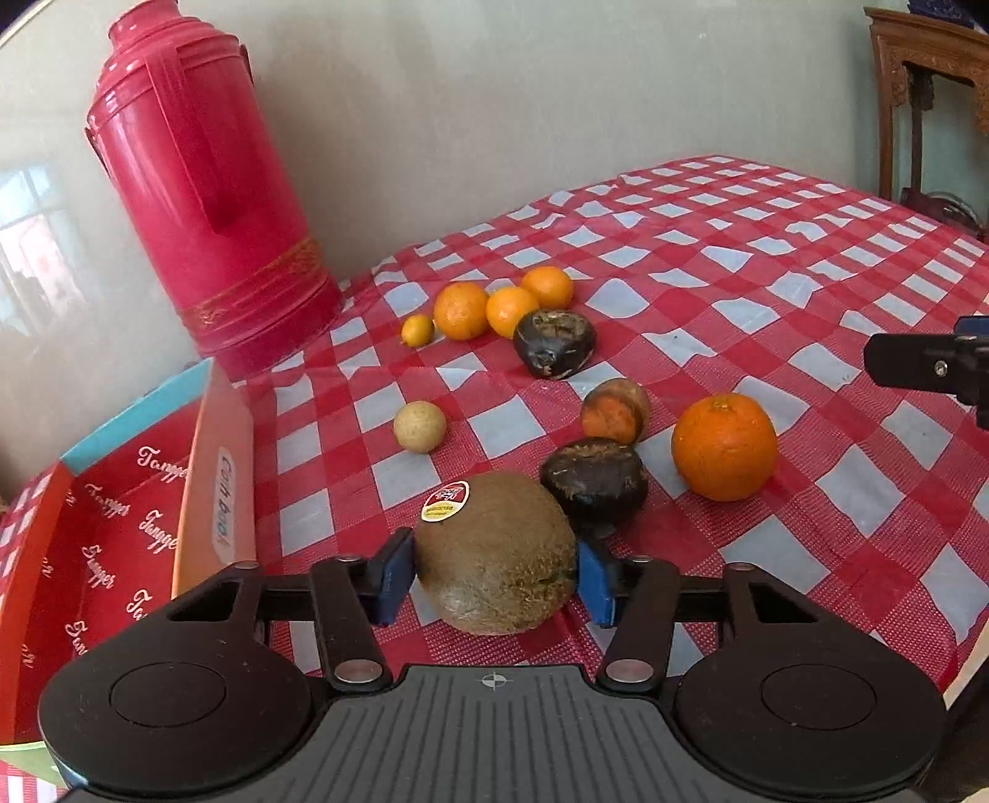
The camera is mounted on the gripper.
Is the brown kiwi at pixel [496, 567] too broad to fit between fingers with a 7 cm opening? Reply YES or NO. NO.
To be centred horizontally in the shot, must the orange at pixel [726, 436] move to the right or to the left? left
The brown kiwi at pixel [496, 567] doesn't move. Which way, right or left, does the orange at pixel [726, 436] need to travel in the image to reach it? left
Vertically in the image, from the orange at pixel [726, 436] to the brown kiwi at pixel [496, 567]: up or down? down
